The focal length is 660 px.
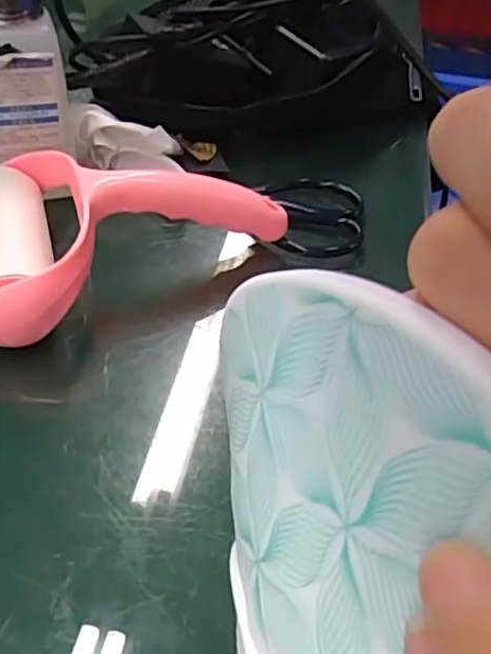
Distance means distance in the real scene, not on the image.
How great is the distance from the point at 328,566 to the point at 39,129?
33.8 centimetres

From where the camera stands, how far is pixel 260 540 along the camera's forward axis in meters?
0.14

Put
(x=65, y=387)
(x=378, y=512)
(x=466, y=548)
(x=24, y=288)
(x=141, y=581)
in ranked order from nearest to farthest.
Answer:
1. (x=466, y=548)
2. (x=378, y=512)
3. (x=141, y=581)
4. (x=24, y=288)
5. (x=65, y=387)

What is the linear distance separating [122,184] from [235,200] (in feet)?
0.23

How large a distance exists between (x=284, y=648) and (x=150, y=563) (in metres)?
0.13

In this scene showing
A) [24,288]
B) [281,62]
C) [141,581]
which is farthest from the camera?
[281,62]

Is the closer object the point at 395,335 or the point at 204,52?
the point at 395,335

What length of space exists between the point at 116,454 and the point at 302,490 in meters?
1.02

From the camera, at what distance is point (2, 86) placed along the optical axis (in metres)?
0.36

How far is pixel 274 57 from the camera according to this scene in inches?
18.97

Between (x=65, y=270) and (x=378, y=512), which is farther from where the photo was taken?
(x=65, y=270)

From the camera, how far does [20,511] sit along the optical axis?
1.05 meters

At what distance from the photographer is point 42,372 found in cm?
34.1

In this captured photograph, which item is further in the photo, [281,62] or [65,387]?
[281,62]

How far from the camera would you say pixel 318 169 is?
0.55m

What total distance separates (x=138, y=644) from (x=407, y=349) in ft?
0.57

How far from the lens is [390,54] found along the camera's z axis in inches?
19.44

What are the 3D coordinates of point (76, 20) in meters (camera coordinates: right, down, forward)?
(-0.348, -0.634, 1.354)

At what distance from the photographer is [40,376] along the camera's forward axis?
0.34 meters

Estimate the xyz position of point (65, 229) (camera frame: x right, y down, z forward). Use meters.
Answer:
(-0.115, -0.063, 0.425)

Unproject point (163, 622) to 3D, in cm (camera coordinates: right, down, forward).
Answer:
(-2.8, 10.2, 23.5)

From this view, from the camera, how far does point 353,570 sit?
0.374 feet

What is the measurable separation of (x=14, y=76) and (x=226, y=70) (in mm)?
156
